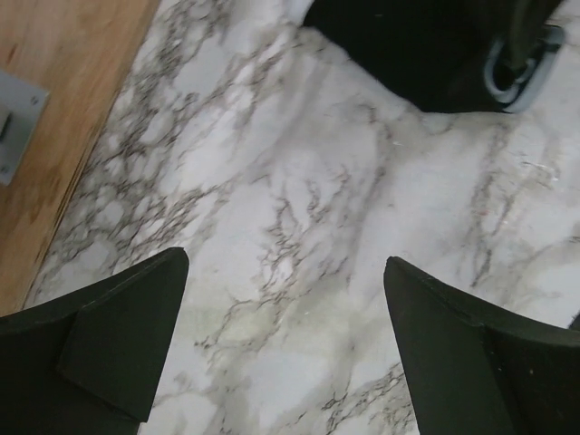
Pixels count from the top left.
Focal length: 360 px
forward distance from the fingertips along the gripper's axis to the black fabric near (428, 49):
7 in
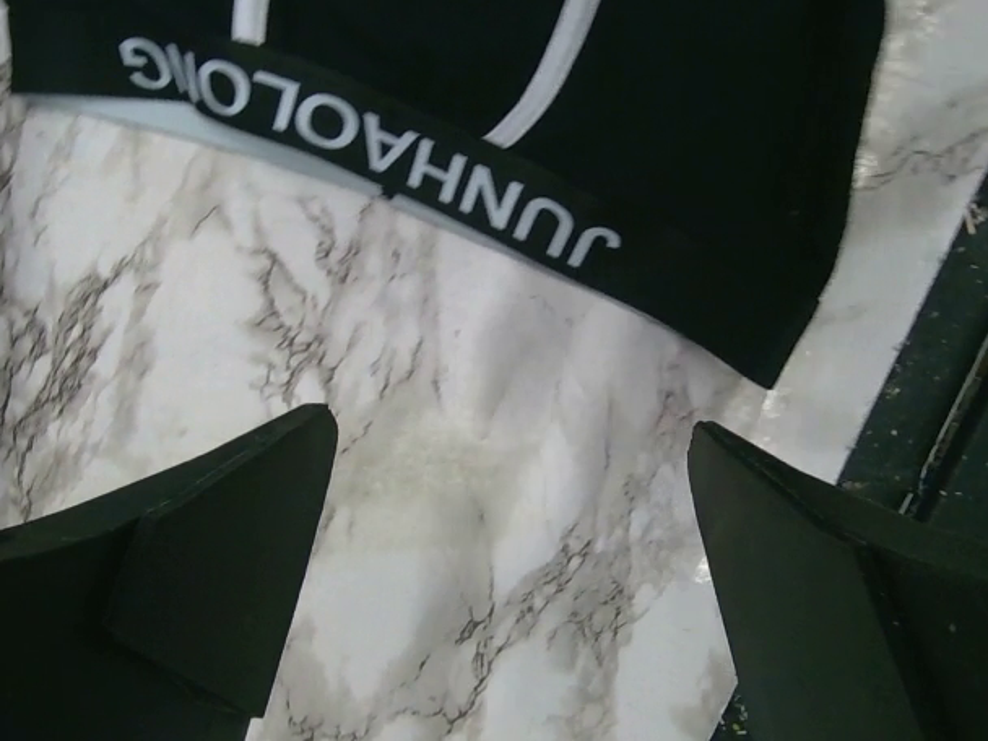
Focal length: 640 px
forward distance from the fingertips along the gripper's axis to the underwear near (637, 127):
4 in
